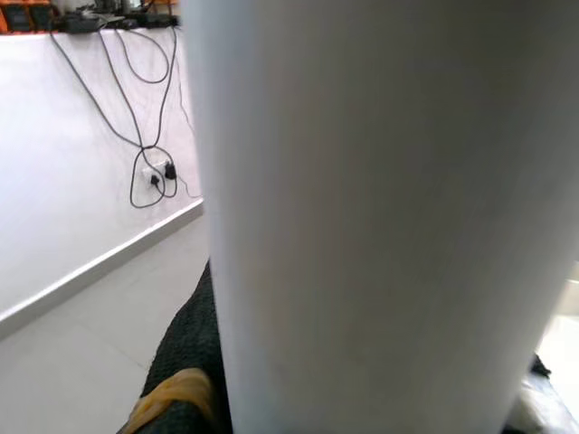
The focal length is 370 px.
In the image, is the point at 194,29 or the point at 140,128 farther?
the point at 140,128

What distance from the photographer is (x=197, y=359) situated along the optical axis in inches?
2.69

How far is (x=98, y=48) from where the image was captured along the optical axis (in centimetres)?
104.9

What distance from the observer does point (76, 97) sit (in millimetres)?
1040

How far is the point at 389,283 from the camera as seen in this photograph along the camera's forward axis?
51 mm

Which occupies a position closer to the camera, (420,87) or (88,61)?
(420,87)

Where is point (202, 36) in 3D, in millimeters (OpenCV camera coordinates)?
(-12, -23, 47)

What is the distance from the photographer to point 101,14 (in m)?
1.067

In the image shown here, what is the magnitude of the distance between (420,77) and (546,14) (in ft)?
0.048

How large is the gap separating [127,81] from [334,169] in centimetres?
129.1

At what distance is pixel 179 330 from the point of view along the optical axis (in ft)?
0.238

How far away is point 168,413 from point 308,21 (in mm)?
63

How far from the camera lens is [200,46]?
0.155 feet

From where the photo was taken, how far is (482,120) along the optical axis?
0.141 feet

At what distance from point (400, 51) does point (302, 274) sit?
0.101ft

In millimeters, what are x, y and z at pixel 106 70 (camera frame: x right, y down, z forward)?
(-559, -430, 1087)

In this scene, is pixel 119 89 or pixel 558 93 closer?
pixel 558 93
